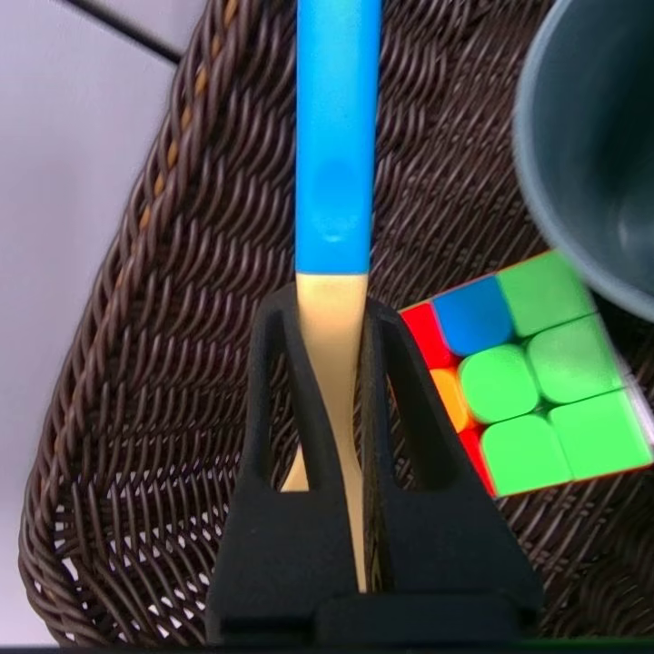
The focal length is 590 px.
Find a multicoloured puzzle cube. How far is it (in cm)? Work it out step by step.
Location: (549, 414)
Endpoints: (486, 276), (580, 480)
Span in pixels = √((580 - 486)² + (480 - 276)²) = 225 px
True span ≈ 5.4 cm
Distance from the camera = focal length · true span / span in pixels = 590 · 5.4 / 225 = 14.2 cm
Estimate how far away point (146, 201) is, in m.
0.171
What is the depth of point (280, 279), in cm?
21.5
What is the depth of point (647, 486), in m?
0.182
